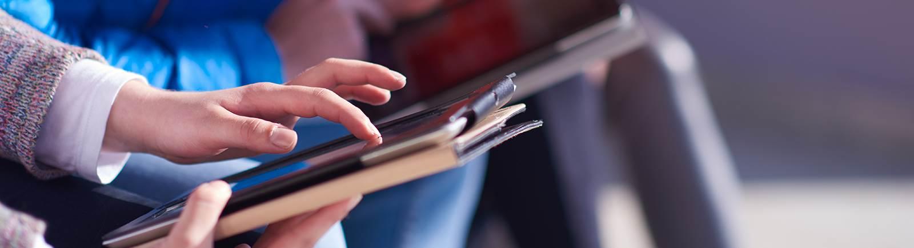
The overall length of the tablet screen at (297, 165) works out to 184 millimetres.
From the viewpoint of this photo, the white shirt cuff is 586 millimetres away.
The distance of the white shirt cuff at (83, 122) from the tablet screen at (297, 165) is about 135 millimetres.
